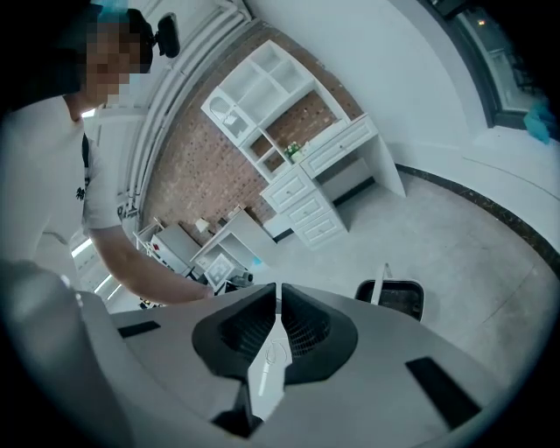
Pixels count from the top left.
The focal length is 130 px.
With the point at (365, 193) set to zero depth, the point at (219, 213) sits at two feet.
The range from the camera to the point at (199, 235) is eight feet.
The camera is separated from the point at (285, 140) by four feet.
The direct distance between the point at (219, 213) and the point at (341, 270) works out to six feet.
The 3D distance between the point at (285, 140) and the point at (165, 196) comes to eight feet.
Between the point at (316, 246) and the point at (165, 196), the one that lies farther from the camera is the point at (165, 196).
